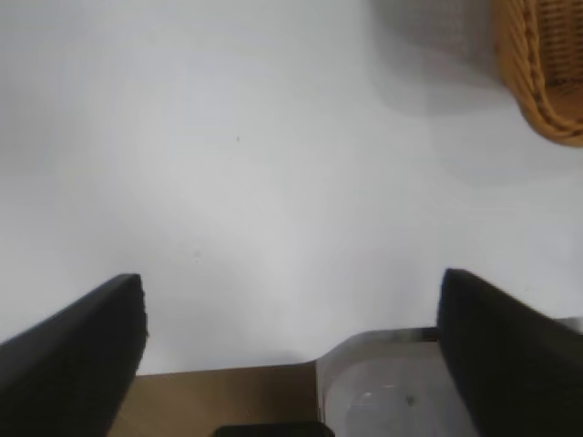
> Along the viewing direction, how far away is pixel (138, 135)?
33cm
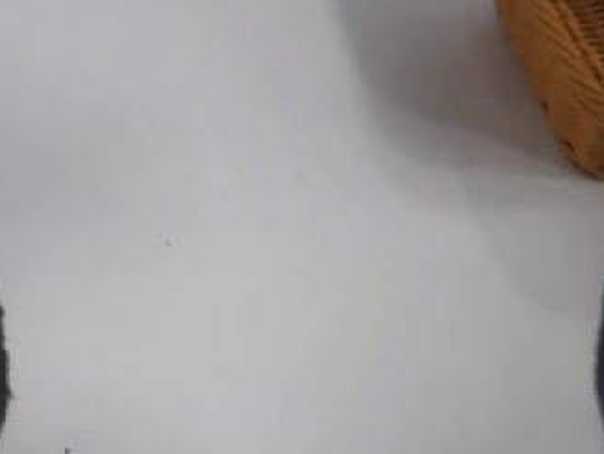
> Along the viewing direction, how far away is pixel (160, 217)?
42cm
